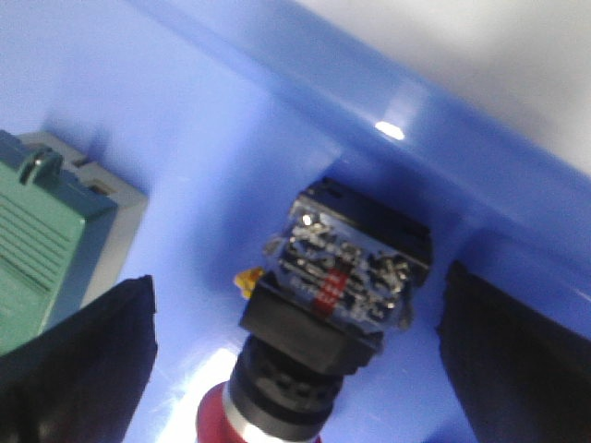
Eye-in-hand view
Give a pixel on the flat blue plastic tray, and its distance along the optical axis in centimeters. Answer in JSON. Answer: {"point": [232, 111], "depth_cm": 13}
At which pixel can you see the green block, and how far away, in centimeters? Answer in JSON. Answer: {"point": [46, 250], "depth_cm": 13}
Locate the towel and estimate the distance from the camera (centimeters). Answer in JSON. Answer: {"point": null, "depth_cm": null}
